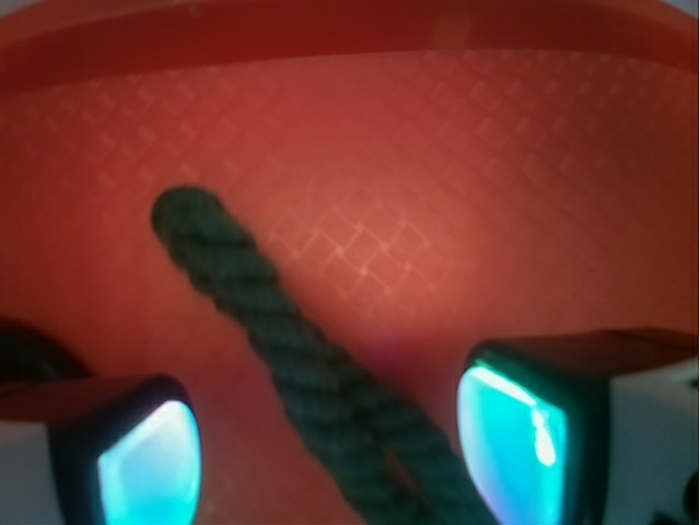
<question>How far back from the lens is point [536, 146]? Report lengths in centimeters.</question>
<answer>9.8</answer>
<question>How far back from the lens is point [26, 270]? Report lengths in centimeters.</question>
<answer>9.1</answer>
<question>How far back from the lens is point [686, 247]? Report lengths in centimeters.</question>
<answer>10.0</answer>
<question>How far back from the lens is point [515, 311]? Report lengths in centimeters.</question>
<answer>9.6</answer>
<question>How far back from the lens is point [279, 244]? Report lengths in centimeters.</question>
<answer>9.4</answer>
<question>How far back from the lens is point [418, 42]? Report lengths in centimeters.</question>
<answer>9.7</answer>
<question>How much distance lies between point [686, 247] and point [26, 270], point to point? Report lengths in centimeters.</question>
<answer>19.2</answer>
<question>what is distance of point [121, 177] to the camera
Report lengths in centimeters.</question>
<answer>9.3</answer>
